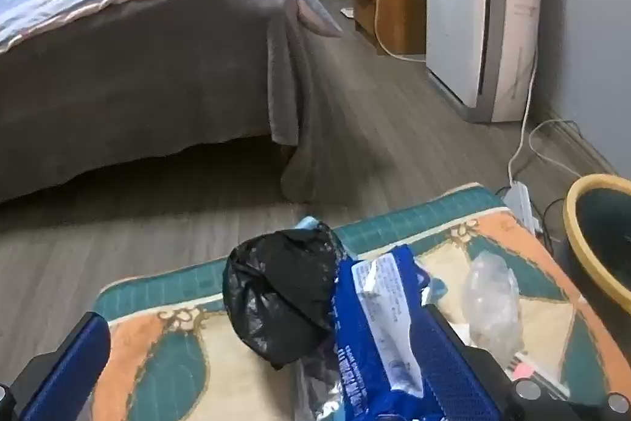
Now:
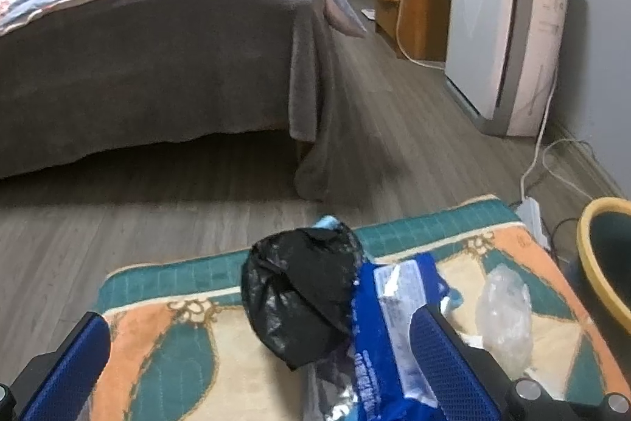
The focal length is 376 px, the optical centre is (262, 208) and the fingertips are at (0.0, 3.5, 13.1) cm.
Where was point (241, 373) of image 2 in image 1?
[232, 377]
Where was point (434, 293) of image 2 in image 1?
[413, 285]
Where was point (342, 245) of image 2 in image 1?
[322, 244]
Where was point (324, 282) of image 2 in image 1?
[304, 282]
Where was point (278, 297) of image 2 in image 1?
[259, 299]
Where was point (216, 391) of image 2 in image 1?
[209, 396]
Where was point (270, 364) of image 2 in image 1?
[259, 366]
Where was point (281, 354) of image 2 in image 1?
[264, 355]
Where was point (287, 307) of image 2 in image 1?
[268, 309]
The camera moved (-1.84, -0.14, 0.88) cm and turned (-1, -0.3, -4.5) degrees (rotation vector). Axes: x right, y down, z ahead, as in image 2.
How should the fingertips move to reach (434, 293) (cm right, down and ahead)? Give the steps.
Match in image 1: (413, 285)
Lens distortion: too large to triangulate
Estimated depth ≈ 25.4 cm
Right of the camera ≈ 12.8 cm
Down from the camera ≈ 6.4 cm
From the fingertips = (right, down, depth) − fingertips = (12.8, 6.4, 25.4) − (0.0, 3.5, 13.1) = (12.8, 2.9, 12.3) cm
Between the fingers? no
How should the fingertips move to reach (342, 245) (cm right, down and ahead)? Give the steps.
Match in image 1: (322, 244)
Lens distortion: small
With the camera's turn undone = (322, 244) rotated by (1, 0.3, 4.5) degrees = (321, 242)
Shift in x = 321 − 342 = -21 px
Pixels from centre = 321 − 262 = 59 px
Depth = (focal length × move right − pixels from centre × move ahead) / shift = (376 × (-1.84) − 59 × 0.88) / (-21) = (-691.84 − 51.92) / (-21) = -743.76 / (-21) = 35.4 cm
Right of the camera ≈ 7.7 cm
Down from the camera ≈ 3.5 cm
From the fingertips = (right, down, depth) − fingertips = (7.7, 3.5, 35.4) − (0.0, 3.5, 13.1) = (7.7, 0.0, 22.3) cm
Between the fingers? no
